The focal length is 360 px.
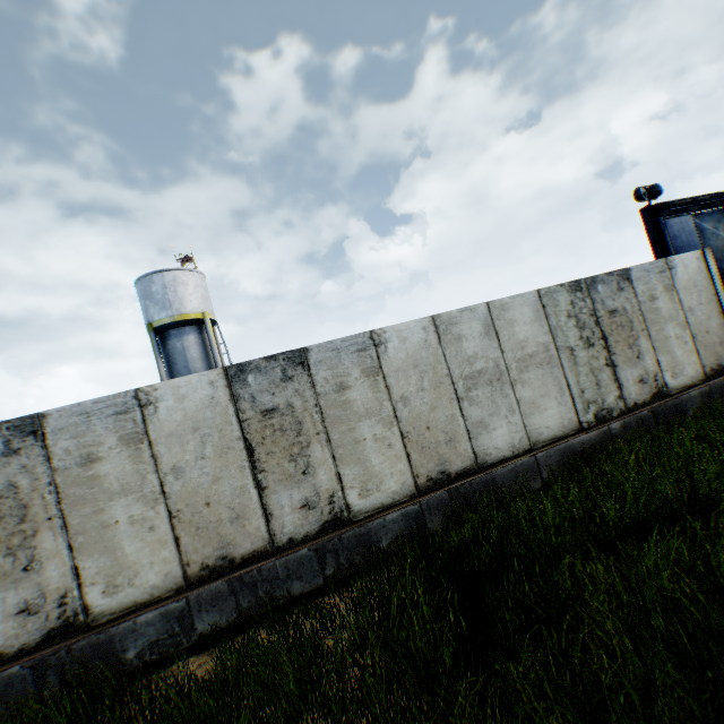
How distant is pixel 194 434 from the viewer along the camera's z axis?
5367mm

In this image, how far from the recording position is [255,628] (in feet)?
17.1

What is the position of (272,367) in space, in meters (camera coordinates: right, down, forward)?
(-1.43, 0.08, 5.77)

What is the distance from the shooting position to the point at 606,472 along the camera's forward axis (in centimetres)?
611

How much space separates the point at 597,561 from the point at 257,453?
176 inches

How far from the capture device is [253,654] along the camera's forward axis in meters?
4.41

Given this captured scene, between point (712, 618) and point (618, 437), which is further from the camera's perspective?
point (618, 437)

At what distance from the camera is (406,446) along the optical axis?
244 inches

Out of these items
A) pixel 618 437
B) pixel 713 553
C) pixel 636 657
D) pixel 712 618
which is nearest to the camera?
pixel 636 657

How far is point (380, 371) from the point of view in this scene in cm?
623

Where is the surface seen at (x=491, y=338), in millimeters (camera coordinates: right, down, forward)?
(2460, -440, 6875)

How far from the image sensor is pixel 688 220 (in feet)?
44.2

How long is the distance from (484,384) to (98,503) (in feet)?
20.8

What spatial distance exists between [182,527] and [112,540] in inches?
34.6

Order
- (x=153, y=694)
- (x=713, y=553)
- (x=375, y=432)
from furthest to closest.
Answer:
(x=375, y=432) > (x=153, y=694) > (x=713, y=553)

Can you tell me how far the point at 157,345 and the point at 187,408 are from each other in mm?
19026

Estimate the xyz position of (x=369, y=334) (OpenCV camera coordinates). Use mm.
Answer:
(127, -479, 6258)

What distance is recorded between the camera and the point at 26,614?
4625 mm

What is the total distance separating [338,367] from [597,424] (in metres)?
5.39

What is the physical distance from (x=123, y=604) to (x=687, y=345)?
11.6m

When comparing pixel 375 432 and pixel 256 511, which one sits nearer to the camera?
pixel 256 511

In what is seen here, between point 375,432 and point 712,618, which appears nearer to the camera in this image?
point 712,618

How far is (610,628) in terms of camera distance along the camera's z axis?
2.88m
